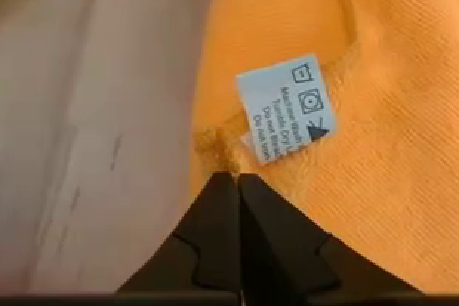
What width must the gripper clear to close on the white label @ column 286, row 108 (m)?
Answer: It's about 0.022 m across.
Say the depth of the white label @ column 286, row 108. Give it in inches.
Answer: Close to 4.9 in.
